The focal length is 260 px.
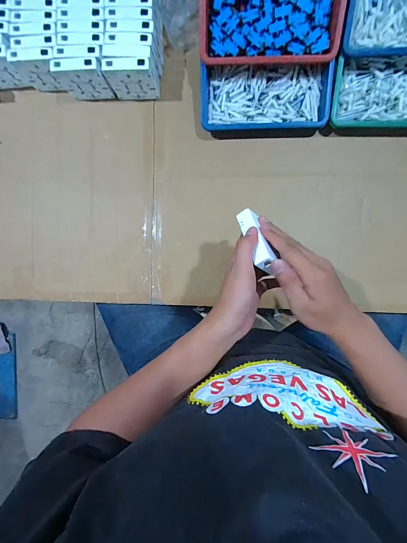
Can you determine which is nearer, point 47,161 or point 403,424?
point 403,424

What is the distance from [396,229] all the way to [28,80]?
789mm

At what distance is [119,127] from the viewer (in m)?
0.55

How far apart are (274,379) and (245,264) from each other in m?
0.14

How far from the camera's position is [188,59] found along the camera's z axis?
528mm

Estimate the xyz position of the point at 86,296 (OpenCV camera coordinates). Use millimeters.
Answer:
(-256, 55, 576)

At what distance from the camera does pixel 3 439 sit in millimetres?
1384

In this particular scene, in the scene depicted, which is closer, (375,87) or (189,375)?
(189,375)

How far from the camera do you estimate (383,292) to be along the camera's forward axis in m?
0.52

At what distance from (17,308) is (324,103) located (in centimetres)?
154.3

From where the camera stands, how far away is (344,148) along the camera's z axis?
0.50 metres

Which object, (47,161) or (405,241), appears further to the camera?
(47,161)

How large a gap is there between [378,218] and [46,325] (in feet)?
4.82

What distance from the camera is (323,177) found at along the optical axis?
20.27 inches

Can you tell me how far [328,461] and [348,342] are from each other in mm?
158

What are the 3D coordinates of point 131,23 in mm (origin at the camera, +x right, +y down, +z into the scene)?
(-123, -424, 451)

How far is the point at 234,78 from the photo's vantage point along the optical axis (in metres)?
0.50

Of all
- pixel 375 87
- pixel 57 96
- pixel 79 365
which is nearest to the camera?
pixel 375 87

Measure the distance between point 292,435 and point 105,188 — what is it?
55.0cm

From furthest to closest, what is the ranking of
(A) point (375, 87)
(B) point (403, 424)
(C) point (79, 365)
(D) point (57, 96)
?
(C) point (79, 365)
(D) point (57, 96)
(A) point (375, 87)
(B) point (403, 424)

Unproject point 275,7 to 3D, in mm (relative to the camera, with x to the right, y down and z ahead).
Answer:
(119, -438, 435)

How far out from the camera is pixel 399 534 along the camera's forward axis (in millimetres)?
164

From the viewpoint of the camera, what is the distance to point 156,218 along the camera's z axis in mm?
554
